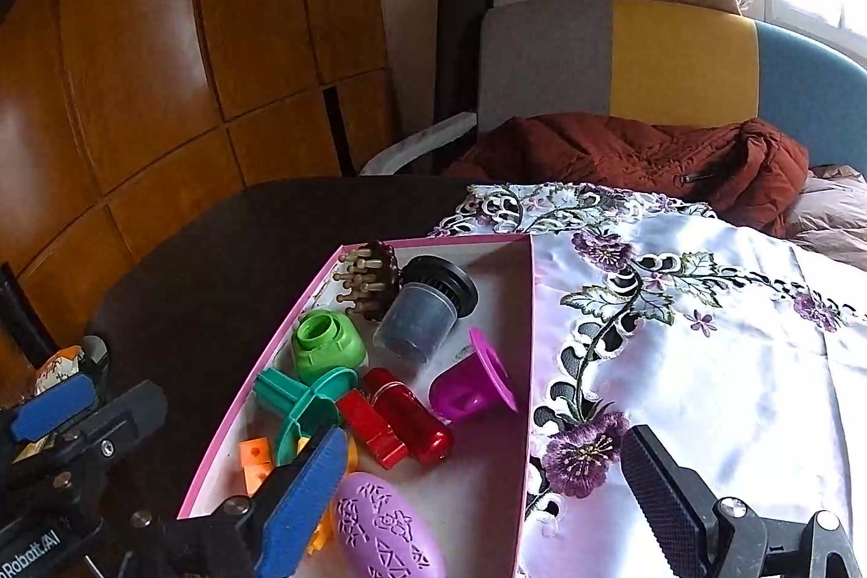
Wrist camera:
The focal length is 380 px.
What is the distance between the pink-rimmed box at [470, 500] and the red cylinder at [412, 423], measured point to point? Roughly is fine. Say it as you would aloud. five centimetres
How wide is the red cylinder at [412, 423] where the fingers would close on it? Roughly is fine. Say it as you would aloud. two centimetres
Based on this photo, what's the distance between the white flowered cloth at [664, 295] and the magenta funnel at [470, 387]? Roughly is fine. Say it as you would aloud. nineteen centimetres
